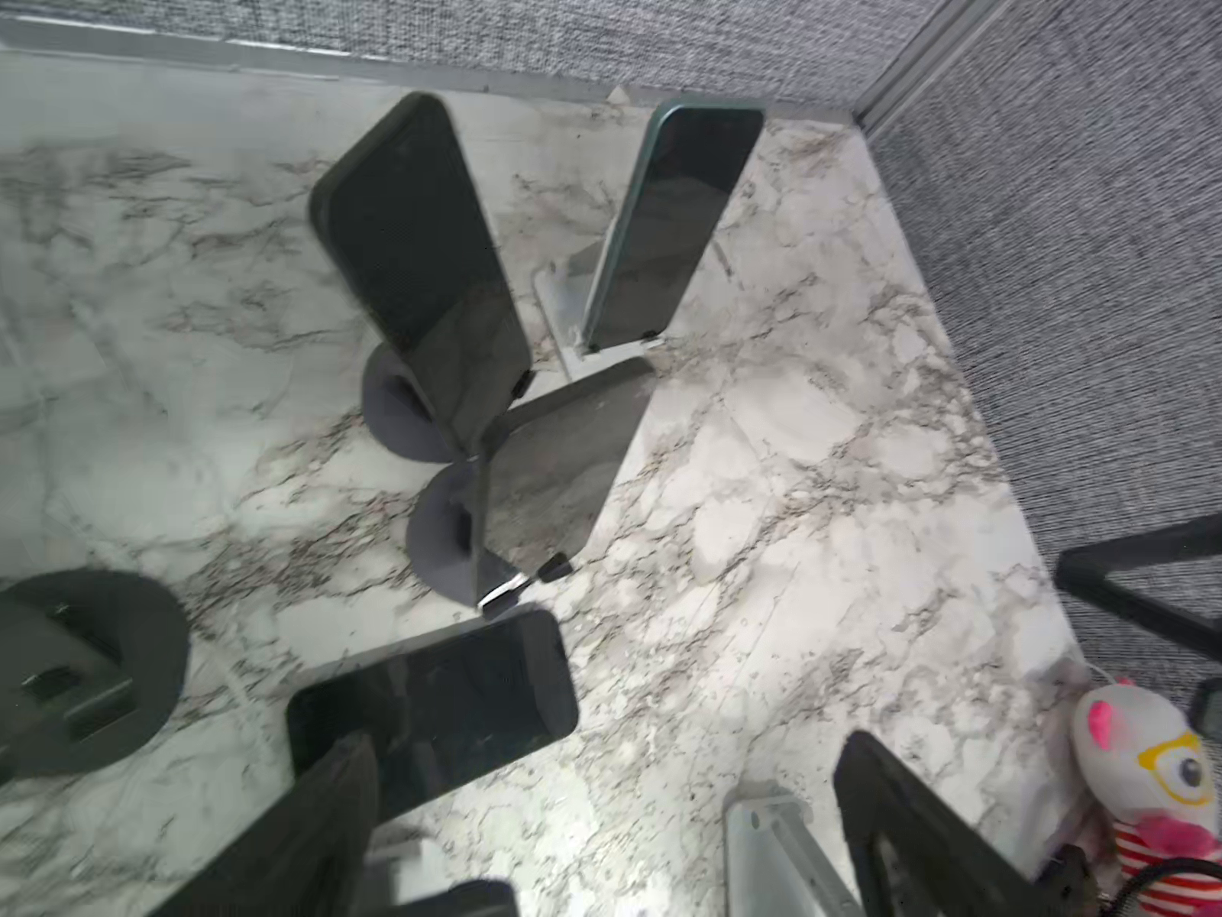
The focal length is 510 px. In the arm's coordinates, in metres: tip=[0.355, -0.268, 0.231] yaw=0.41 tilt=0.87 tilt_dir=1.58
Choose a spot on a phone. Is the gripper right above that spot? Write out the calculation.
Phone: pixel (702, 135)
Spot straight below the gripper: (435, 691)
Offset right in the image ≈ 0.081 m
Offset up in the image ≈ 0.239 m
Image right, in the arm's axes = (cos(yaw), sin(yaw)) = (cos(0.41), sin(0.41)) = (0.917, 0.399)
Image up, in the arm's axes = (-sin(yaw), cos(yaw)) = (-0.399, 0.917)
Move = offset right · image right + offset up · image up = 0.081 · (0.917, 0.399) + 0.239 · (-0.399, 0.917) = (-0.021, 0.251) m
New position = tip + move = (0.355, -0.268) + (-0.021, 0.251) = (0.334, -0.017) m
Length of the move = √((-0.021)² + 0.251²) = 0.252 m
Lined up (within 0.02 m)? 0.252 ≥ 0.02, so no
